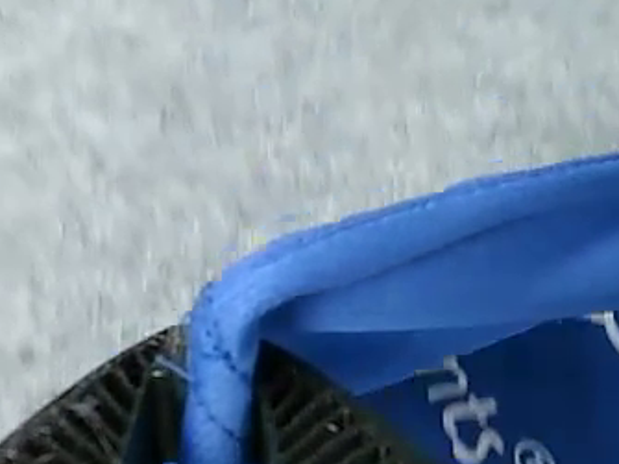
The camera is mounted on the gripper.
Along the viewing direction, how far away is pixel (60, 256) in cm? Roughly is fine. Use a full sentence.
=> Seen from the camera, pixel (60, 256) lies at a depth of 24 cm.
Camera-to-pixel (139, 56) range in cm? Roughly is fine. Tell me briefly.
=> The camera depth at pixel (139, 56) is 27 cm.
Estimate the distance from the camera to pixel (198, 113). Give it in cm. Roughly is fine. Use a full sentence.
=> Relative to the camera, pixel (198, 113) sits at a depth of 26 cm.
